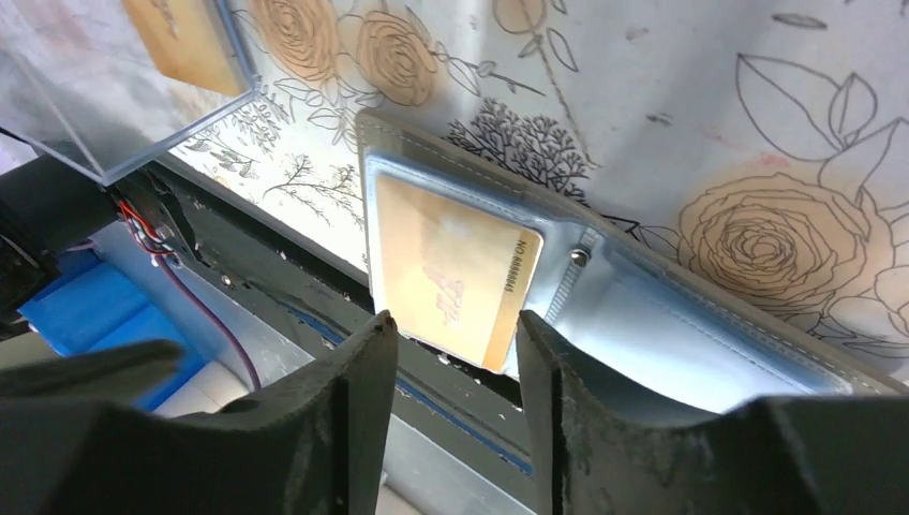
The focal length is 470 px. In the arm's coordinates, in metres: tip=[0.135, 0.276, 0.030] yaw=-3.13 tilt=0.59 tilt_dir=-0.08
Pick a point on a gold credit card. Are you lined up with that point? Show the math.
Gold credit card: at (459, 254)
Going straight down, the gripper lands at: (479, 291)
Offset right in the image ≈ -0.007 m
Offset up in the image ≈ 0.014 m
Image right, in the arm's axes = (cos(yaw), sin(yaw)) = (cos(-3.13), sin(-3.13)) = (-1.000, -0.012)
Image up, in the arm's axes = (-sin(yaw), cos(yaw)) = (0.012, -1.000)
Move = offset right * image right + offset up * image up = -0.007 * (-1.000, -0.012) + 0.014 * (0.012, -1.000) = (0.007, -0.014) m
New position = tip + move = (0.135, 0.276) + (0.007, -0.014) = (0.142, 0.262) m
Length of the move = sqrt(0.007^2 + (-0.014)^2) = 0.016 m
Lined up (within 0.02 m)? 0.016 < 0.02, so yes
